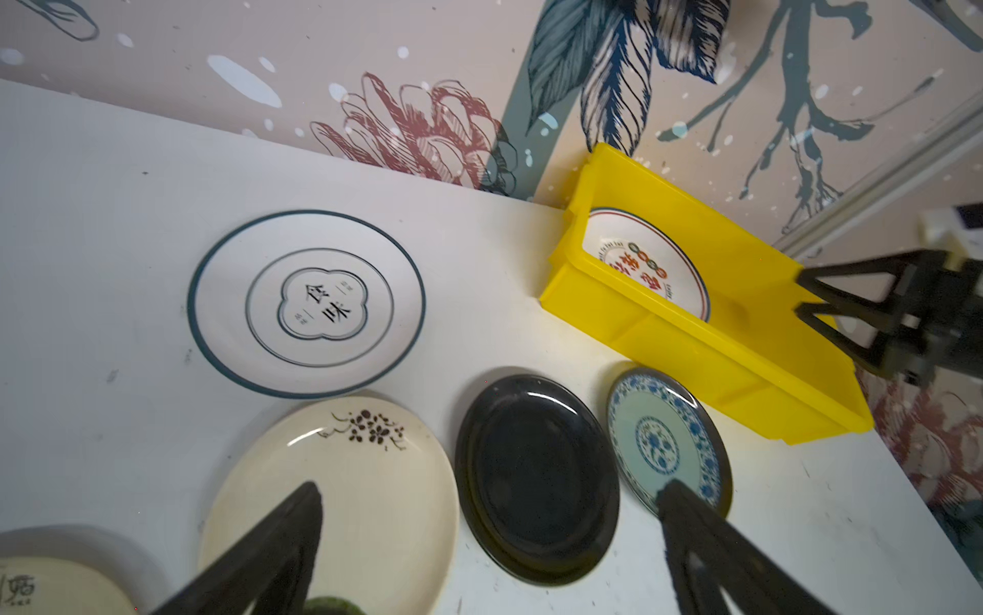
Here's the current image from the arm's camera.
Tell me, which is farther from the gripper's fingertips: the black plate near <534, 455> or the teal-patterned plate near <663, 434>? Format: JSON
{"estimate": "teal-patterned plate"}
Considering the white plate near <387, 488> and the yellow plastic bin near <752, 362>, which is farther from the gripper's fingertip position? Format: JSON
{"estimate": "yellow plastic bin"}
